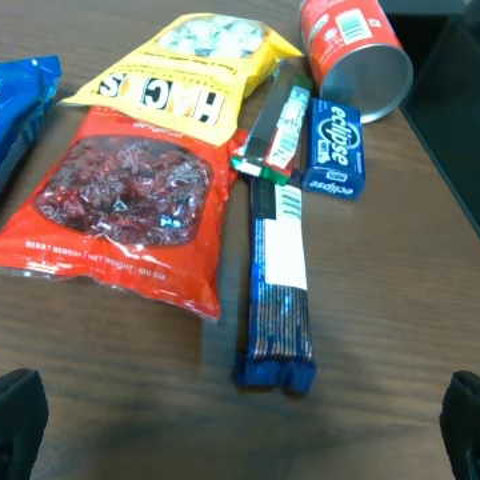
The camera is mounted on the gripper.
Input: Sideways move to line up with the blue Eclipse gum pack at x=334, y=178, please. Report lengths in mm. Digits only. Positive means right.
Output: +61
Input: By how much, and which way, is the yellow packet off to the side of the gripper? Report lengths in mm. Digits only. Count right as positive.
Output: -39
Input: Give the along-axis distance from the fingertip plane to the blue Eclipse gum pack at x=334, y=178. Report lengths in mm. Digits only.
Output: 197
